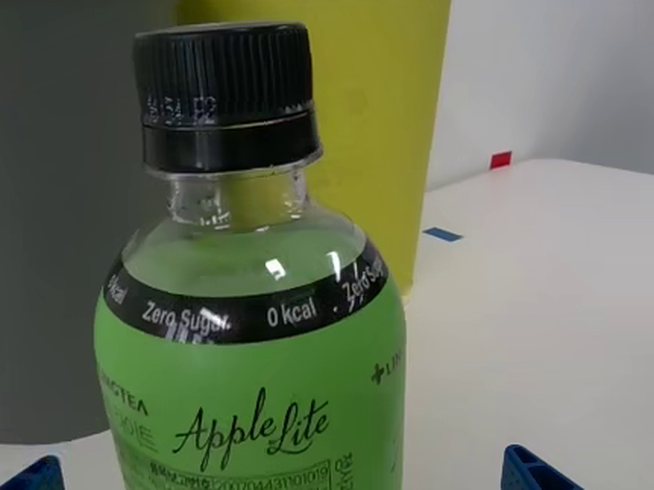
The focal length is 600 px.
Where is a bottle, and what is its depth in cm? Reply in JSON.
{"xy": [252, 449], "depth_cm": 10.0}
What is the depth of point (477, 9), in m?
0.66
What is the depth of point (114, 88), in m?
0.26
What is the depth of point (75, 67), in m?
0.25
